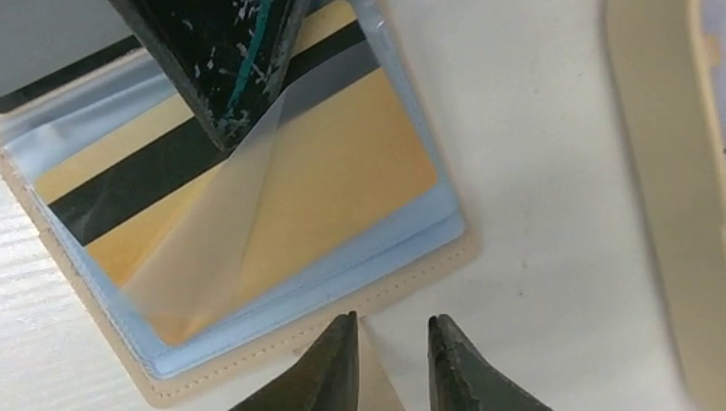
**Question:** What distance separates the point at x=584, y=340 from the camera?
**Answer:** 19.7 centimetres

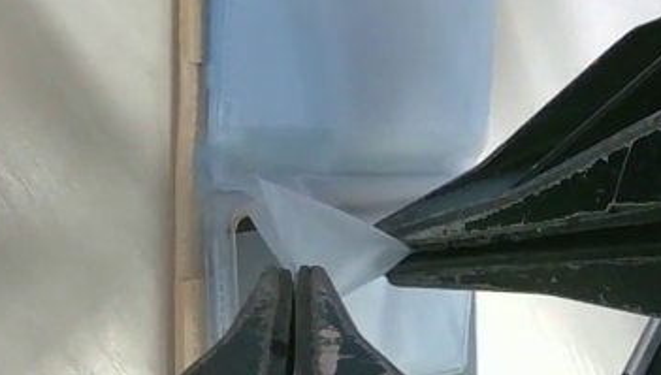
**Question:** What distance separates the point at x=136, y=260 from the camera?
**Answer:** 15.5 centimetres

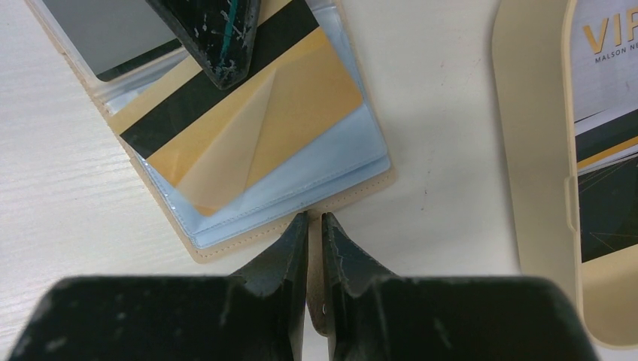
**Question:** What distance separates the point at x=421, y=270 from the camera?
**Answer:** 17.7 centimetres

